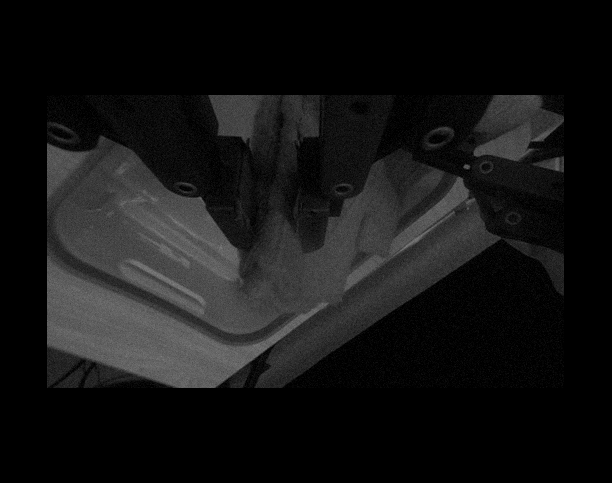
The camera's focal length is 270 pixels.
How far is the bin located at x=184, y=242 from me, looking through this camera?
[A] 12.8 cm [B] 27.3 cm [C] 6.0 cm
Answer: B
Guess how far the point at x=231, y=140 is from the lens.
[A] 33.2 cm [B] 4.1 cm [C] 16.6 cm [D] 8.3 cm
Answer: D
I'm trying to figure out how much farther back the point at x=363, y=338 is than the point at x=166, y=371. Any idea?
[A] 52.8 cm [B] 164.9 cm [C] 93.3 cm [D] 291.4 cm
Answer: C
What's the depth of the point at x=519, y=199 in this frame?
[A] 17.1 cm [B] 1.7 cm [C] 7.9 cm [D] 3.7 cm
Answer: C
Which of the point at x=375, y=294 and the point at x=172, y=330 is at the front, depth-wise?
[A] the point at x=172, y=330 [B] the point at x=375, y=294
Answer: A
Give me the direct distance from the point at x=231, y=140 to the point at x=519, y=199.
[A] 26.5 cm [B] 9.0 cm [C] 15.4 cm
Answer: B
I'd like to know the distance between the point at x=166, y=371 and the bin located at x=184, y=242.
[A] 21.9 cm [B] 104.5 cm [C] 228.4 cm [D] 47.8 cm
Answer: A
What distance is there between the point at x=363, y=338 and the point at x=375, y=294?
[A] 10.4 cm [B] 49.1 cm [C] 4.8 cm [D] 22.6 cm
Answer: D
